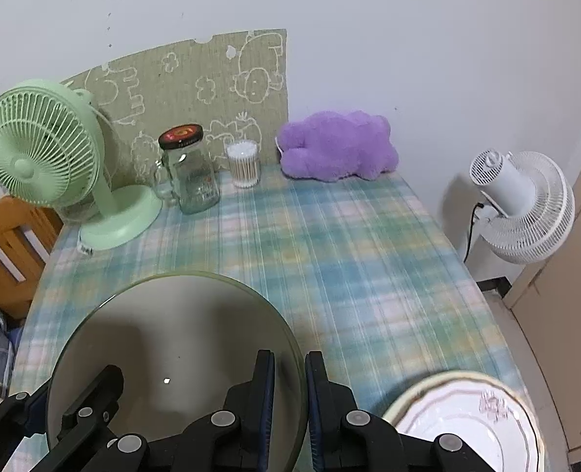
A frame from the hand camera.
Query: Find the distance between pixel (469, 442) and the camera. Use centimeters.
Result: Pixel (469, 442) sits about 20.2 centimeters away.
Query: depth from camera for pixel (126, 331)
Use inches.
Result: 5.4 inches from the camera.
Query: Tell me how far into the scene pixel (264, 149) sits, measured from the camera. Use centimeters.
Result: Approximately 59.3 centimeters.
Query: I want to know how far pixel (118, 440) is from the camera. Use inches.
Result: 2.2 inches or so.
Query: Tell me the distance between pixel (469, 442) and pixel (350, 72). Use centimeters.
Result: My estimate is 59.6 centimeters.
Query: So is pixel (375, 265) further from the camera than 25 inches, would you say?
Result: no
